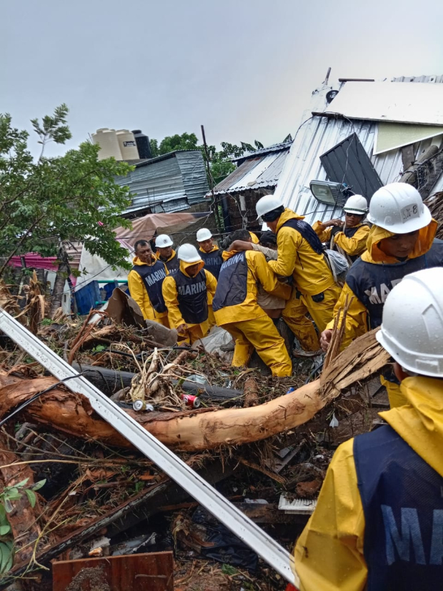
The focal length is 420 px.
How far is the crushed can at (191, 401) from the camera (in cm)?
284.4
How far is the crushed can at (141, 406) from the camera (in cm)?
269.7
